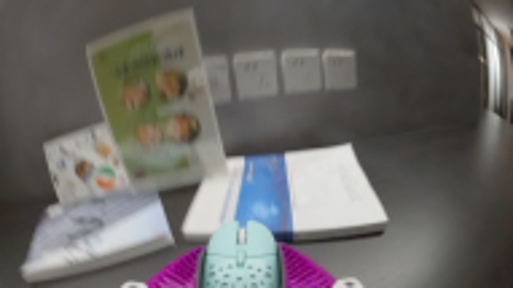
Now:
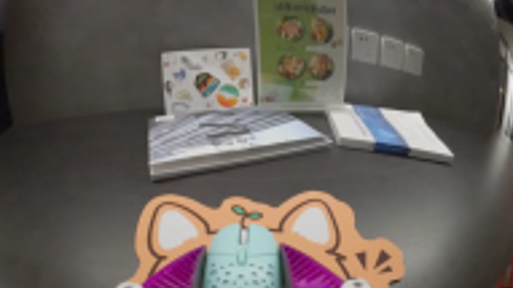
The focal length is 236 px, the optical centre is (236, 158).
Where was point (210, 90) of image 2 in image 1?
[88, 175]
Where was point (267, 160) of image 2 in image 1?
[100, 268]
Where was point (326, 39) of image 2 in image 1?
[179, 92]
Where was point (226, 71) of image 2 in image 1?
[99, 151]
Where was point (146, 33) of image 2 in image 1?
[36, 124]
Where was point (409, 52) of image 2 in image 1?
[330, 61]
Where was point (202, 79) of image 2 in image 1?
[79, 165]
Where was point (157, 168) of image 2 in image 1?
[28, 274]
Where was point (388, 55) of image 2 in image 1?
[295, 76]
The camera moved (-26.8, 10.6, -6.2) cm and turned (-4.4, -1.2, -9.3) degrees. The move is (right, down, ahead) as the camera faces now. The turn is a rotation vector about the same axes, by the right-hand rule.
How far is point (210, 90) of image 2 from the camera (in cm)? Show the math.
Same point in image 1: (88, 175)
Lens distortion: too large to triangulate
Depth ≈ 53.1 cm
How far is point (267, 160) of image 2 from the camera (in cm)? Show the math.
Same point in image 1: (100, 268)
Lens distortion: too large to triangulate
Depth ≈ 35.9 cm
